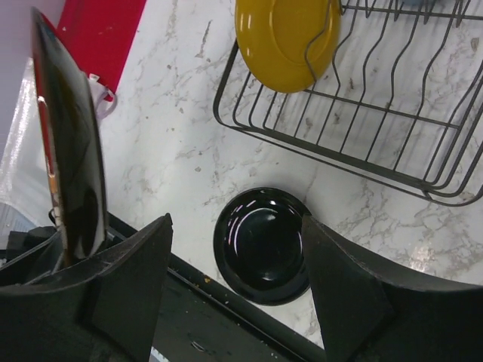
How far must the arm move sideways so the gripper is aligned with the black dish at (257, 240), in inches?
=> right by 1.0 in
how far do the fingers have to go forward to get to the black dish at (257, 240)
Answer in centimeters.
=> 11.6 cm
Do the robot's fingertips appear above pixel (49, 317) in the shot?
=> yes
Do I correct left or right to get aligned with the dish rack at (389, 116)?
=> right
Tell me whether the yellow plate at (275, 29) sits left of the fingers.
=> no
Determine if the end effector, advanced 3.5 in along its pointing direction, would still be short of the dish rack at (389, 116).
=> yes
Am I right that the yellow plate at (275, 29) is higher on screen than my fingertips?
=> yes
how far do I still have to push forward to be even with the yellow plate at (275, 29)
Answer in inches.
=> 9.2 in
